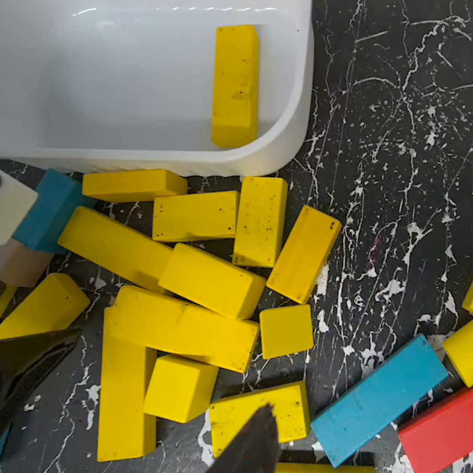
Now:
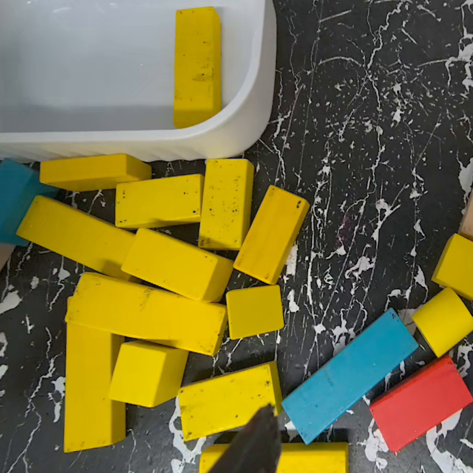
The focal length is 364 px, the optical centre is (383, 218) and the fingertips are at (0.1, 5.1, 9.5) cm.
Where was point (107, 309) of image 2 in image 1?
[144, 322]
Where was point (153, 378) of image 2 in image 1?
[187, 394]
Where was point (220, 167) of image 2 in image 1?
[256, 185]
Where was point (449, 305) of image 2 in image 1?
out of view
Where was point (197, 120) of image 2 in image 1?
[238, 142]
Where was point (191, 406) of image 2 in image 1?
[221, 423]
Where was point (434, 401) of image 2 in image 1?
[462, 431]
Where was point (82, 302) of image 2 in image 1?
[120, 314]
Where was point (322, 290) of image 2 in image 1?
[352, 312]
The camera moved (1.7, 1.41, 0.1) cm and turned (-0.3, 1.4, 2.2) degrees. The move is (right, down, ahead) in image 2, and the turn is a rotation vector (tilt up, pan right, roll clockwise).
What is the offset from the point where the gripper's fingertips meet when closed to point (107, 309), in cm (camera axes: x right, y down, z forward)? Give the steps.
Same point in image 1: (144, 322)
Lens distortion: small
With the camera's turn undone = (144, 322) rotated by (0.3, -1.4, -2.2) degrees = (136, 331)
Shift in x = 136 − 107 = 29 px
Pixels from centre = 136 − 383 = -247 px
Depth = (focal length × move right − pixels from centre × move ahead) ÷ shift = (364 × 1.7 − (-247) × 0.1) ÷ 29 = (618.8 − (-24.7)) ÷ 29 = 643.5 ÷ 29 = 22.2 cm
Right of the camera ≈ -16.8 cm
Down from the camera ≈ 5.2 cm
Offset = (right, down, depth) − fingertips = (-16.8, 5.2, 22.2) − (0.1, 5.1, 9.5) = (-16.9, 0.1, 12.7) cm
Would the fingertips close on that exact spot? no
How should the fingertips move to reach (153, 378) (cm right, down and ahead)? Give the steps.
Same point in image 1: (187, 394)
Lens distortion: small
With the camera's turn undone = (187, 394) rotated by (0.3, -1.4, -2.2) degrees = (183, 402)
Shift in x = 183 − 153 = 30 px
Pixels from centre = 183 − 383 = -200 px
Depth = (focal length × move right − pixels from centre × move ahead) ÷ shift = (364 × 1.7 − (-200) × 0.1) ÷ 30 = (618.8 − (-20)) ÷ 30 = 638.8 ÷ 30 = 21.3 cm
Right of the camera ≈ -13.5 cm
Down from the camera ≈ 8.7 cm
Offset = (right, down, depth) − fingertips = (-13.5, 8.7, 21.3) − (0.1, 5.1, 9.5) = (-13.6, 3.6, 11.8) cm
Would the fingertips close on that exact spot? no
